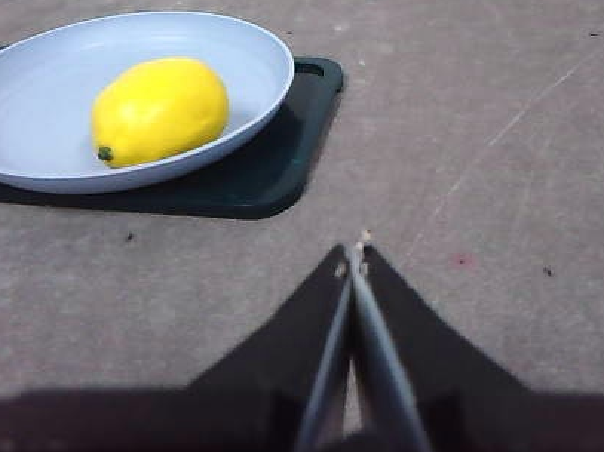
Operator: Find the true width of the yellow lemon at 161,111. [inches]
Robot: It's about 2.7 in across.
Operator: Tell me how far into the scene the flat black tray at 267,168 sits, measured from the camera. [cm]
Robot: Looks like 35.6 cm.
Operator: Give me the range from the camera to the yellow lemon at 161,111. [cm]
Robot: Around 32.4 cm.
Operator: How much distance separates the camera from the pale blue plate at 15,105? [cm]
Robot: The camera is 40.5 cm from the pale blue plate at 15,105.
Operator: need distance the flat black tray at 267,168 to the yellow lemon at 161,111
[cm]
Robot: It's about 6.4 cm.
